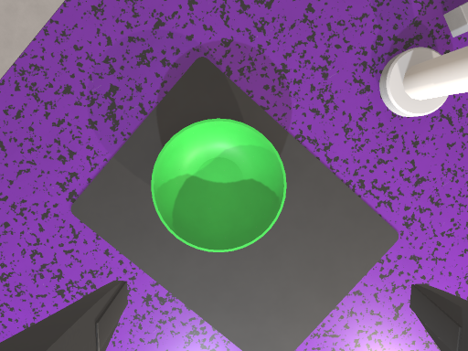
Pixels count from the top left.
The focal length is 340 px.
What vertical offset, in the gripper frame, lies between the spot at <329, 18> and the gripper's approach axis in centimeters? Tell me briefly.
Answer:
That's 20.2 centimeters up, gripper frame.
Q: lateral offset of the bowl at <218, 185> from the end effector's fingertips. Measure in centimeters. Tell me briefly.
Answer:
That's 3.4 centimeters left.
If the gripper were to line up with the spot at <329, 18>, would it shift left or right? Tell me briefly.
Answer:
Right, no doubt.
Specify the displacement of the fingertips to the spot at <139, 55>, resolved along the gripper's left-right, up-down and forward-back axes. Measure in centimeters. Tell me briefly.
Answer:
Go 13.9 centimeters left, 15.3 centimeters up and 35.5 centimeters forward.
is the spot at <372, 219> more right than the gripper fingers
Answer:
yes
